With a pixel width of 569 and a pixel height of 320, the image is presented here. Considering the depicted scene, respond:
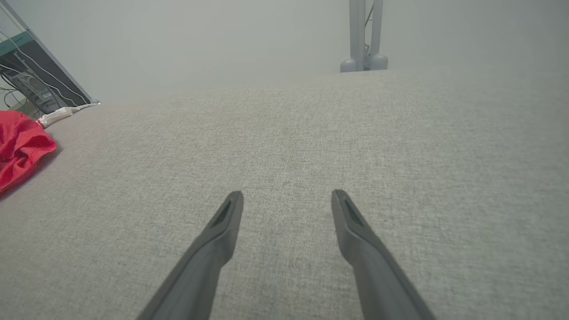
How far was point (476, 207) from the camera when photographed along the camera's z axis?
4.31 inches

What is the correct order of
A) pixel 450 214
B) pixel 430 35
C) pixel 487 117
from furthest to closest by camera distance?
pixel 430 35, pixel 487 117, pixel 450 214

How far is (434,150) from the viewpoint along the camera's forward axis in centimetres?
14.1

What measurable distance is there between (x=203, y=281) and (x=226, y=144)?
0.472 feet

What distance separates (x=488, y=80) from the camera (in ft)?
0.609

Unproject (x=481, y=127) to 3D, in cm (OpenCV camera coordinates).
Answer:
(13.6, -3.4, 14.6)

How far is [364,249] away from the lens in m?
0.074

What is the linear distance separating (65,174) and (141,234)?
171 millimetres

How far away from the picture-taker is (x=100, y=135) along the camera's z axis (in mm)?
277

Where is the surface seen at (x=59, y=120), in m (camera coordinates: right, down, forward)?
(-0.432, -0.109, 0.401)

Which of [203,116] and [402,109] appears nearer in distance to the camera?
[402,109]

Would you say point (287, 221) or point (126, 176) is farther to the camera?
point (126, 176)

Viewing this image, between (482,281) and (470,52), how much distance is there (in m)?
0.600

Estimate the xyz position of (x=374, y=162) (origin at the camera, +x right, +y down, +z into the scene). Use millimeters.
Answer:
(60, -10, 144)

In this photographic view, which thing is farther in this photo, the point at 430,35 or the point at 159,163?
the point at 430,35

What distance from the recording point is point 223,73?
0.625 m

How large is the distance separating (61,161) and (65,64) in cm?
73.9

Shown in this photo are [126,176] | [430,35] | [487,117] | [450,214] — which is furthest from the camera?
[430,35]

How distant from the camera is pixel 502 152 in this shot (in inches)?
5.07

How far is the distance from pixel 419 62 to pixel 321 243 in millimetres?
587

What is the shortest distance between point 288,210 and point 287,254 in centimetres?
2.7

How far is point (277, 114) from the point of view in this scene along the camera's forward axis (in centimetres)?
21.0

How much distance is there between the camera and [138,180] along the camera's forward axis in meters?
0.186
